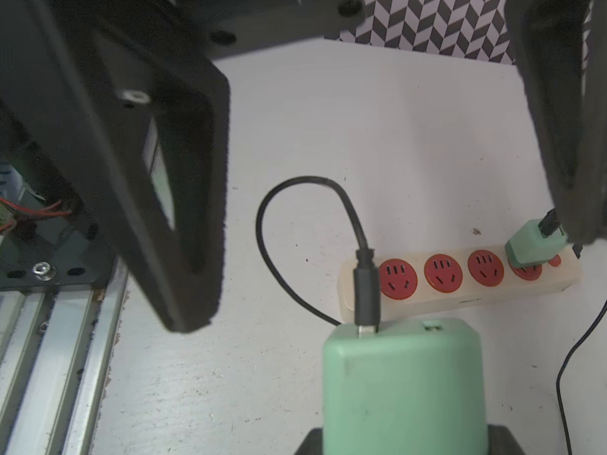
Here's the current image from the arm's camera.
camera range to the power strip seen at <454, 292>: 275 mm.
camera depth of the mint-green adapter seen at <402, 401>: 70 mm.
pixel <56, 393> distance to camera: 261 mm.
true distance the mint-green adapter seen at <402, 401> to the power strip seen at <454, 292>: 235 mm.
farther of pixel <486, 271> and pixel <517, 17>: Pixel <486, 271>.
